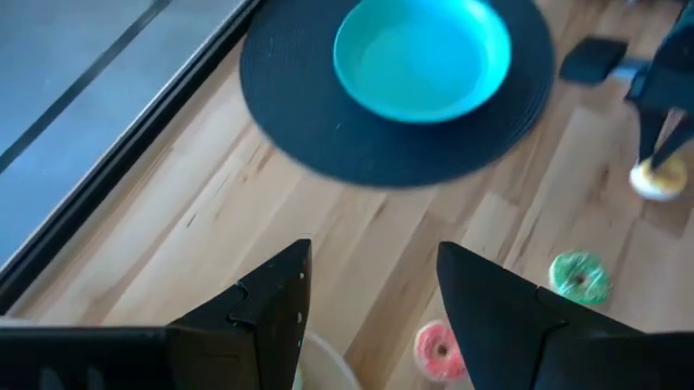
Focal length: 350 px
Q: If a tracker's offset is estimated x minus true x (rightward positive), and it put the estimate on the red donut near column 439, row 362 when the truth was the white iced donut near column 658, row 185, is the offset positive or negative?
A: negative
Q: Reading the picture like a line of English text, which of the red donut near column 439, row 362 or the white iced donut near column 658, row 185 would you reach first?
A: the red donut
